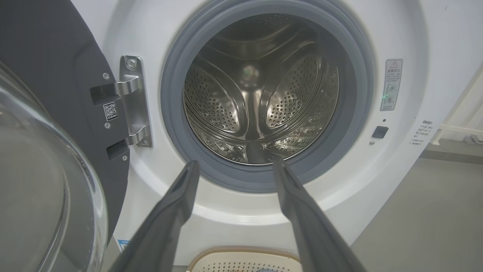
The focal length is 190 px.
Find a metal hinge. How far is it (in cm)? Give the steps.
Position in the image: (129, 88)
Edges: (125, 55), (137, 145)
Apparent size = sqrt((137 - 125)^2 + (145 - 55)^2) = 91 px
Physical size: about 12.3 cm
Distance = focal length * physical size / apparent size = 190 * 12.3 / 91 = 25.7 cm
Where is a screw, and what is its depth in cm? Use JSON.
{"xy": [131, 61], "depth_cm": 23.8}
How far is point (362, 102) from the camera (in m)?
0.283
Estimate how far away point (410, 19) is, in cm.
22.3
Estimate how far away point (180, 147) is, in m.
0.312
